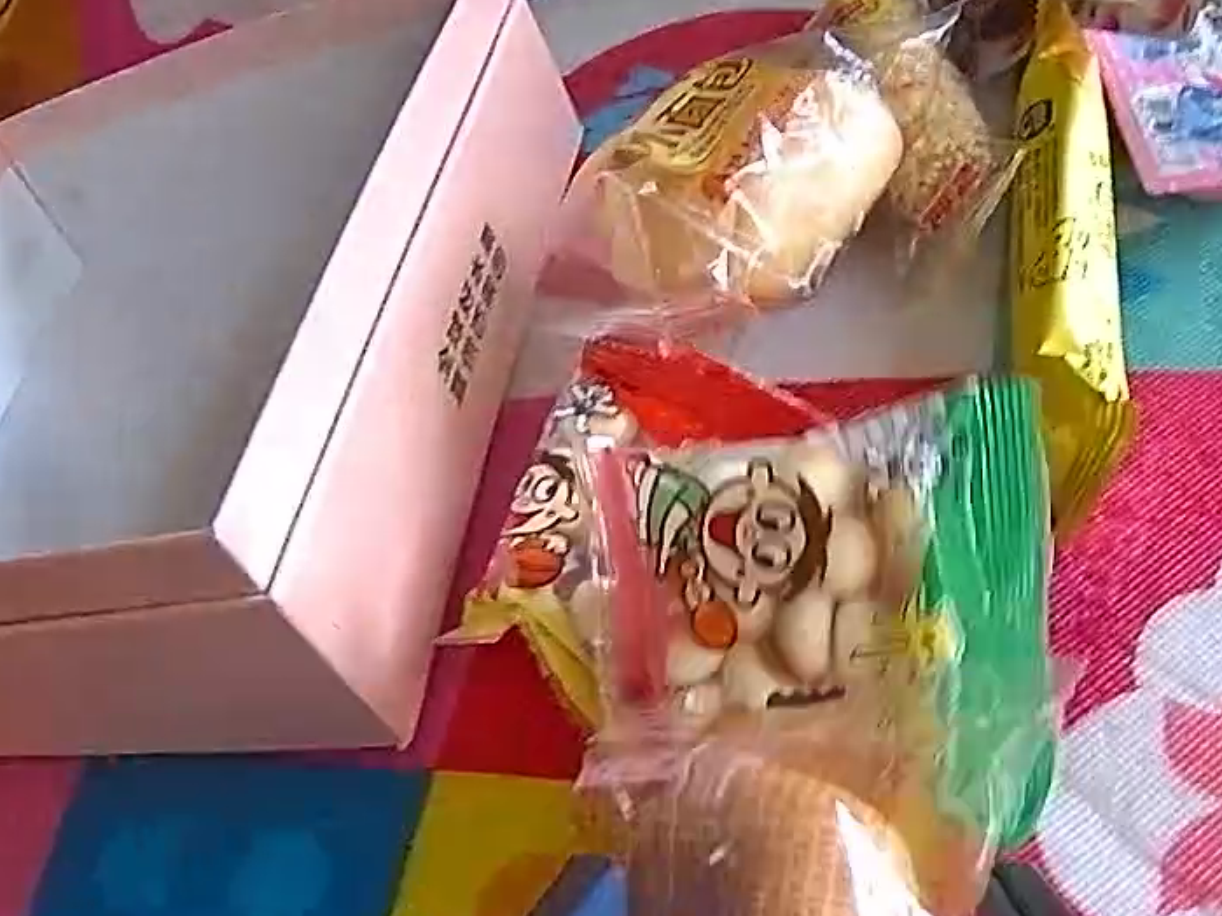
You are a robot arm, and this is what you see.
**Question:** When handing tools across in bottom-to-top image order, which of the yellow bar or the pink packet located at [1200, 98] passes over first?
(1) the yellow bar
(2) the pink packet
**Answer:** 1

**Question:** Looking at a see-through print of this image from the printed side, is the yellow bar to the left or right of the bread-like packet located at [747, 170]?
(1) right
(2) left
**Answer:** 1

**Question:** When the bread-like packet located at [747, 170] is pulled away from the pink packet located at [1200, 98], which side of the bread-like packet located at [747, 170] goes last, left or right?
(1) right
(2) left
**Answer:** 1

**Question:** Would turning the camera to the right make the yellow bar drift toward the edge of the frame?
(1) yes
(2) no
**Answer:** 2

